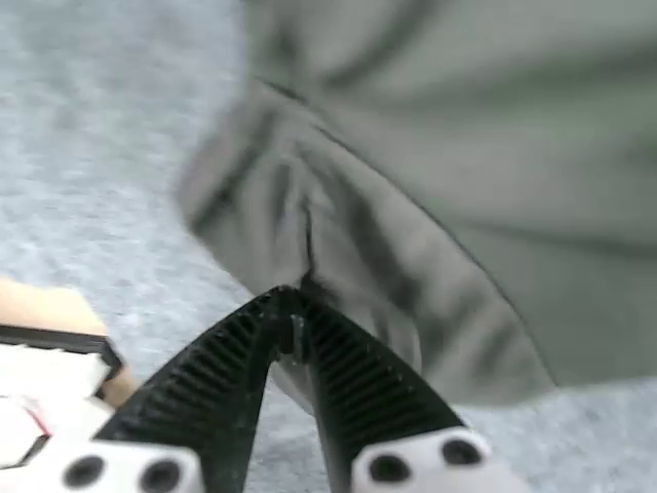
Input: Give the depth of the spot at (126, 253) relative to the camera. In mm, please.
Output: Roughly 166 millimeters
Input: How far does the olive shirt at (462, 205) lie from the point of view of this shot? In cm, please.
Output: Roughly 15.1 centimeters
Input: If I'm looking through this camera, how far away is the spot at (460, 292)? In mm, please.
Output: Roughly 168 millimeters
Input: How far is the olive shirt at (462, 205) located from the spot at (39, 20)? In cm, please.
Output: Roughly 13.6 centimeters
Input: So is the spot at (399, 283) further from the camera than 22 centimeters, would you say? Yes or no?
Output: No
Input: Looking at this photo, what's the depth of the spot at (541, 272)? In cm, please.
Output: Roughly 16.1 centimeters
